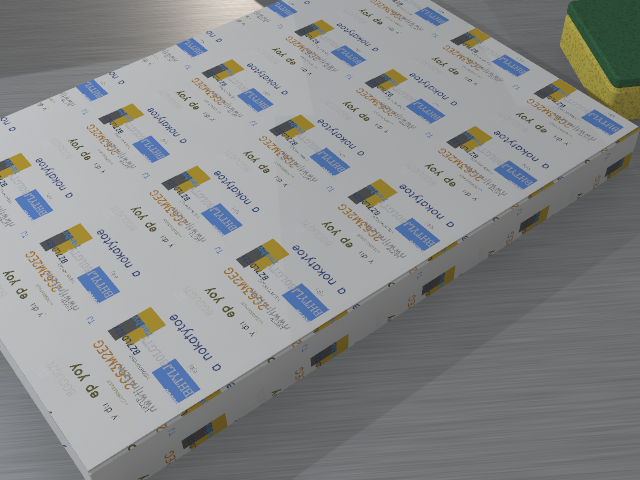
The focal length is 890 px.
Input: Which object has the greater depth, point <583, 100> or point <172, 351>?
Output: point <583, 100>
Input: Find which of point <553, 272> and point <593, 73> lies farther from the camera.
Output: point <593, 73>
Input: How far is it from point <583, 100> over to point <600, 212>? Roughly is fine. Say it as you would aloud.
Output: two inches
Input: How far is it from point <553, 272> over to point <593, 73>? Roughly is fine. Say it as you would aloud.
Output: four inches
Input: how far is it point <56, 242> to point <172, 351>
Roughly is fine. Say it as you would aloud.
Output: three inches
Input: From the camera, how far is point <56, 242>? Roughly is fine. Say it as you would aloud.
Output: thirteen inches
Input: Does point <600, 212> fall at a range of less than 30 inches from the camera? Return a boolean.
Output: true
